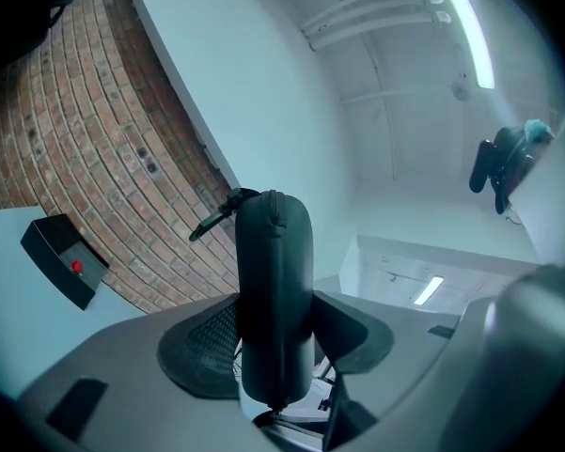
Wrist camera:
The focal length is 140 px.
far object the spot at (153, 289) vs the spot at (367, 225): The spot at (367, 225).
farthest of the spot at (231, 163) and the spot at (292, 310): The spot at (231, 163).
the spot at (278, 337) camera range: 90 mm.
